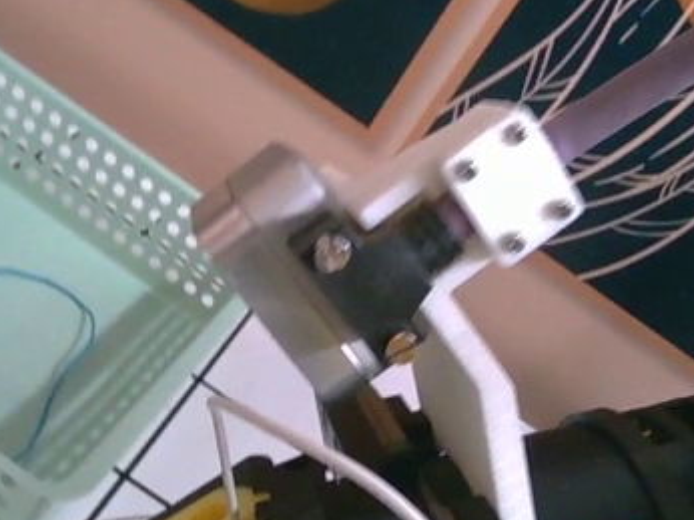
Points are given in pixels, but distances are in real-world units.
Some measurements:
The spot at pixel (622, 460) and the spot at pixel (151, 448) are three hundred thirty-nine millimetres apart.
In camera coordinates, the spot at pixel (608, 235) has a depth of six hundred sixty-two millimetres.
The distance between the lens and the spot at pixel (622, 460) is one hundred fifty-eight millimetres.
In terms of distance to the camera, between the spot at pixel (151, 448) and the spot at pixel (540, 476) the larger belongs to the spot at pixel (151, 448).
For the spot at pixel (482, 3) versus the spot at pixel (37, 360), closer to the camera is the spot at pixel (37, 360).
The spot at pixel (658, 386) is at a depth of seven hundred millimetres.
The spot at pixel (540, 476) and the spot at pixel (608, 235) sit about five hundred thirty-eight millimetres from each other.
